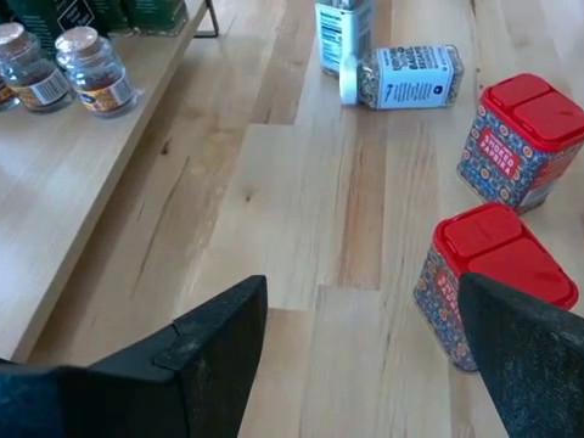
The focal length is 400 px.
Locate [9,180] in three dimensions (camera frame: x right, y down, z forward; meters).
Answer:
(-0.208, -0.028, 0.307)

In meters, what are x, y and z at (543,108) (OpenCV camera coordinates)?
(0.163, -0.072, 0.243)

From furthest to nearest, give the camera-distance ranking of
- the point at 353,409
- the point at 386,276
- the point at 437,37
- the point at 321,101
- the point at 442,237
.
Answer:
the point at 437,37
the point at 321,101
the point at 386,276
the point at 353,409
the point at 442,237

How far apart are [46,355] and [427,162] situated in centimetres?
32.0

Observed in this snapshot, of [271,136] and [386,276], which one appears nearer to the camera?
[386,276]

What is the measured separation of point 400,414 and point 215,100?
1.078ft

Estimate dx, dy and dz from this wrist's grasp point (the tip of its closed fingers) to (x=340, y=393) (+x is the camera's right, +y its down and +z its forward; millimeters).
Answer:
(11, 87, 131)

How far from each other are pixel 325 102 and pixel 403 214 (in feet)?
0.489

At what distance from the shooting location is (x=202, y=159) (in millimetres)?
362

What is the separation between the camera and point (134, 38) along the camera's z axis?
15.77 inches

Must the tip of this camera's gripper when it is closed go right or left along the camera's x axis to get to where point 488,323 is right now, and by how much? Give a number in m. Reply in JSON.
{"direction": "right", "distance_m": 0.026}

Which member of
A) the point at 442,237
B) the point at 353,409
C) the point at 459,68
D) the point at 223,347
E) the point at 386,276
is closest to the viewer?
the point at 223,347

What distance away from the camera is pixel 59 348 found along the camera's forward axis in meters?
0.275

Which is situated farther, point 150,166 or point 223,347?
point 150,166

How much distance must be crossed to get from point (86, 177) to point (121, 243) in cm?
5.6

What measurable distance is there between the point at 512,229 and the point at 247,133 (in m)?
0.253

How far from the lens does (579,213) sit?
0.949 feet

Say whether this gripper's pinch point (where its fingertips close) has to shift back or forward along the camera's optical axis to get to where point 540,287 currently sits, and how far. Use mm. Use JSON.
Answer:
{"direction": "forward", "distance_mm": 70}

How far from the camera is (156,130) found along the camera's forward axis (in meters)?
0.390

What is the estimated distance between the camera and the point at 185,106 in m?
0.407

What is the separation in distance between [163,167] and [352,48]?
206mm

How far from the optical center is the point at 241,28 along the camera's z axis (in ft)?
1.578

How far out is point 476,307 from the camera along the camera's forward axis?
3.59 inches

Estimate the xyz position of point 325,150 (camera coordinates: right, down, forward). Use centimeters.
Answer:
(3.1, -6.2, 35.4)

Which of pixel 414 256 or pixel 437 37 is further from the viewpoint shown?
pixel 437 37

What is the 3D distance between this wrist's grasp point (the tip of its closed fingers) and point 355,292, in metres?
0.172

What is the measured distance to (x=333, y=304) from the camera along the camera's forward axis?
10.71 inches
